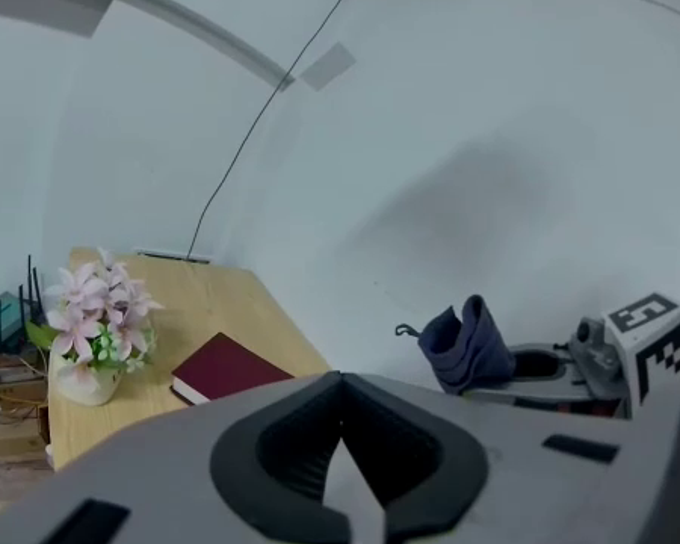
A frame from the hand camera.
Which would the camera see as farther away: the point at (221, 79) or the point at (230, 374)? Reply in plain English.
Given the point at (221, 79) and the point at (230, 374), the farther one from the lens is the point at (221, 79).
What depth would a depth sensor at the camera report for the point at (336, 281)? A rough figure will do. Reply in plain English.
The distance from the camera to the point at (336, 281) is 650 mm.
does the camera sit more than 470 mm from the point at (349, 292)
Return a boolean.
True
